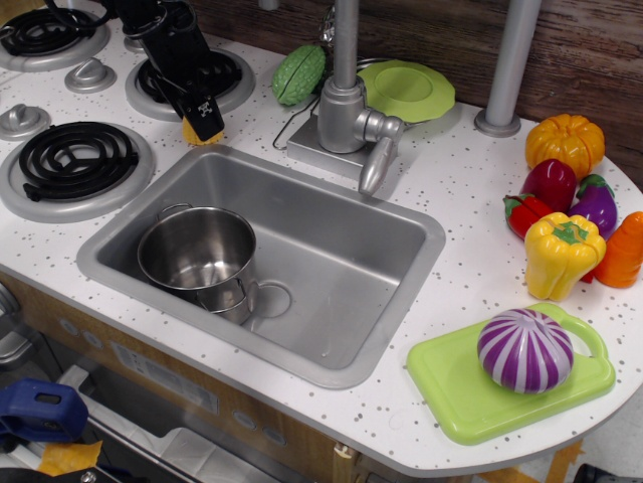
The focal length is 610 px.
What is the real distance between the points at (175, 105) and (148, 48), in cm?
9.1
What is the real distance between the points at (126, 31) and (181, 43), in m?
0.05
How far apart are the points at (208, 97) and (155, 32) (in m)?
0.07
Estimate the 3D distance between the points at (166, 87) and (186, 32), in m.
0.08
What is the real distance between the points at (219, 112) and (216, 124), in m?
0.02
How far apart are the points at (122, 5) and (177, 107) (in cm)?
12.8
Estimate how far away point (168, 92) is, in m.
0.58
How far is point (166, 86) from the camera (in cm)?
57.5
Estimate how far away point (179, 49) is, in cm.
51.8
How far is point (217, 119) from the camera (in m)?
0.56
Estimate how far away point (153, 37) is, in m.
0.50
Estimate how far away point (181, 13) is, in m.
0.50
